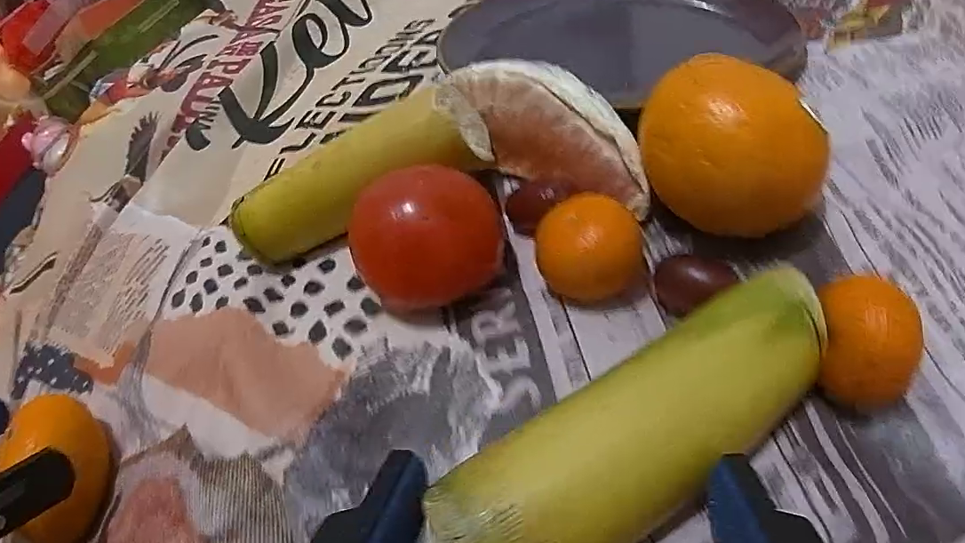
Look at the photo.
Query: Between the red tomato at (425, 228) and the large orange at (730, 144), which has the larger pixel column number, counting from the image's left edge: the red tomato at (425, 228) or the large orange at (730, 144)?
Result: the large orange
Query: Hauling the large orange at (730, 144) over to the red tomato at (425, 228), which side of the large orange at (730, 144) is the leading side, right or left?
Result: left
